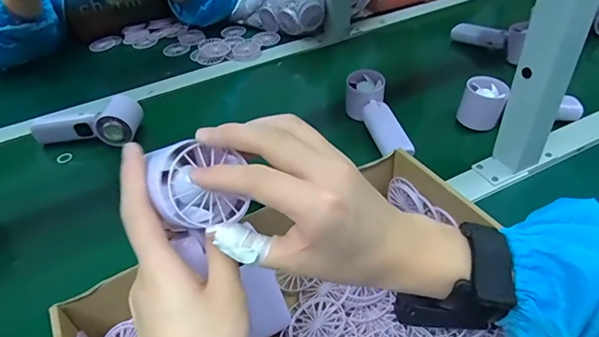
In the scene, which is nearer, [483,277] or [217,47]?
[483,277]

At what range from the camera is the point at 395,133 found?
0.568 m

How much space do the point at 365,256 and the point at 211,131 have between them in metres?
0.115

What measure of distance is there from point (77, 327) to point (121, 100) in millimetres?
370

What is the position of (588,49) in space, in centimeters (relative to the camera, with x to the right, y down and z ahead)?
(54.1, -22.3, 81.1)

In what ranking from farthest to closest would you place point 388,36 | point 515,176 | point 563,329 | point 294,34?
1. point 388,36
2. point 294,34
3. point 515,176
4. point 563,329

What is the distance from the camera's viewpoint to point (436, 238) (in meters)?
0.270

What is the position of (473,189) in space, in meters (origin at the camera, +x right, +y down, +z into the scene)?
(0.207, 0.025, 0.516)

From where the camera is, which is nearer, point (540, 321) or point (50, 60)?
point (540, 321)

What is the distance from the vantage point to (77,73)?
0.872m

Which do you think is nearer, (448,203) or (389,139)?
(448,203)

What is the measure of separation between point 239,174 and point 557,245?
0.189 meters

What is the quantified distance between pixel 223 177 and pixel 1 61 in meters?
0.799

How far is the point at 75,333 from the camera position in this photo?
356 millimetres

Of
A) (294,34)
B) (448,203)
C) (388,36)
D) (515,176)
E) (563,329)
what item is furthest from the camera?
(388,36)

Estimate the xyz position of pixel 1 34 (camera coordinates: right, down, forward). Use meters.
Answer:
(-0.508, -0.229, 0.738)

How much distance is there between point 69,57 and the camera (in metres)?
0.899

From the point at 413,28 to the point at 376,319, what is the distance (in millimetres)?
1073

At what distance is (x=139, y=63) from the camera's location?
2.857ft

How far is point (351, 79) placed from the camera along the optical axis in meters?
0.633

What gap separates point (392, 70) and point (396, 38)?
14.4 centimetres

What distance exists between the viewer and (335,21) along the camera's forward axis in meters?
0.808

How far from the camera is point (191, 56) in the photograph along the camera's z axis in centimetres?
82.4
